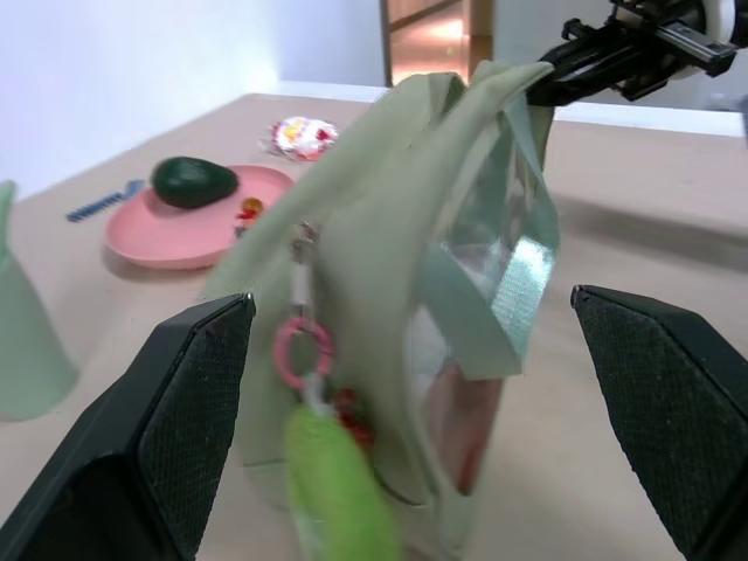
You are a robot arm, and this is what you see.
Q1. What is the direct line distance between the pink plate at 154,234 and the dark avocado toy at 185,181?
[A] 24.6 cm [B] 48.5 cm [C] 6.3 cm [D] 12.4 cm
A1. [C] 6.3 cm

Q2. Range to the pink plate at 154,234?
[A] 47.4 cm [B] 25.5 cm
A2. [A] 47.4 cm

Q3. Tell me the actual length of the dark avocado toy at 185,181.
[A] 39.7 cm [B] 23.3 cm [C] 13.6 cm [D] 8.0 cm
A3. [D] 8.0 cm

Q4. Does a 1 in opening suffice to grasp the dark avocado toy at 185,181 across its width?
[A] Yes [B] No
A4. [B] No

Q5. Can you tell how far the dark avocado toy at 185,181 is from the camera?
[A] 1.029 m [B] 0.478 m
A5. [B] 0.478 m

